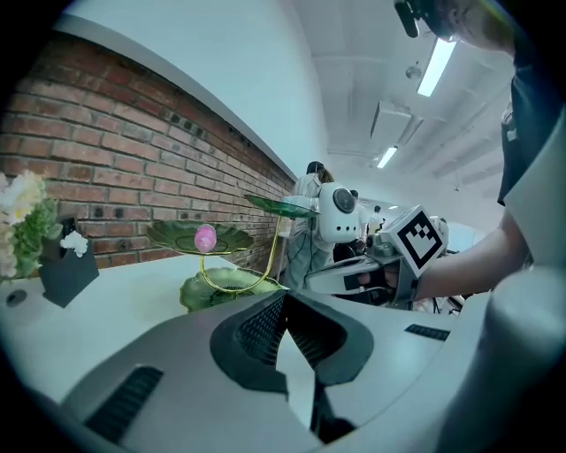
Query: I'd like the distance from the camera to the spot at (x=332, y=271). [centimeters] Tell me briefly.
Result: Seen from the camera, the spot at (x=332, y=271) lies at a depth of 16.1 cm.
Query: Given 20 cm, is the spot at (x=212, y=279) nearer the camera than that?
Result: No.
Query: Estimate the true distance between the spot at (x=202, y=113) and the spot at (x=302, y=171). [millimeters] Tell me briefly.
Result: Going straight from the spot at (x=202, y=113) to the spot at (x=302, y=171) covers 1303 mm.
